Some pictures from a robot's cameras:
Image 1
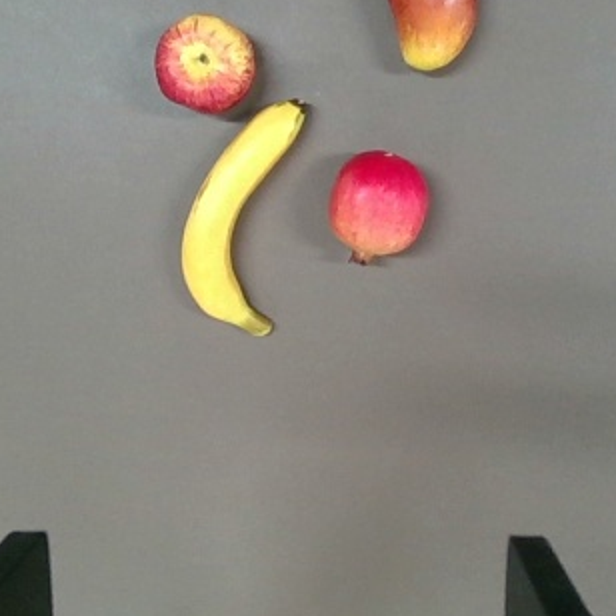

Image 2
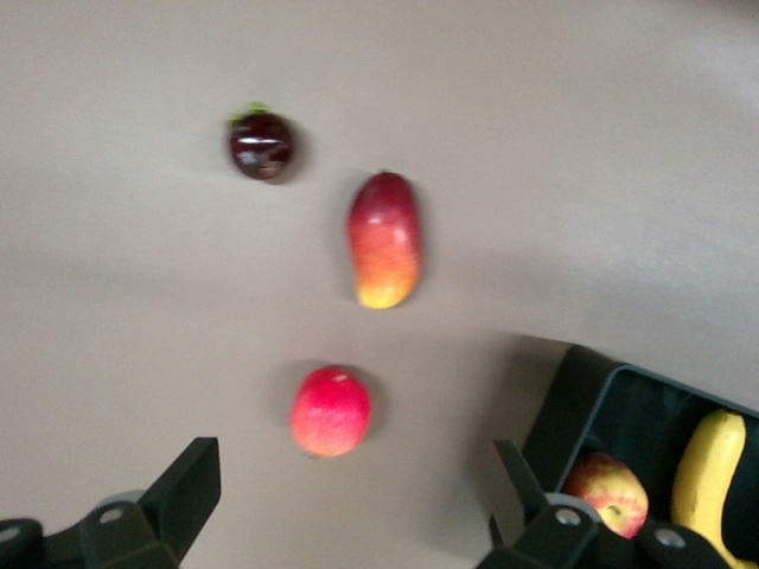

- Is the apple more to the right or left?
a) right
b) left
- a
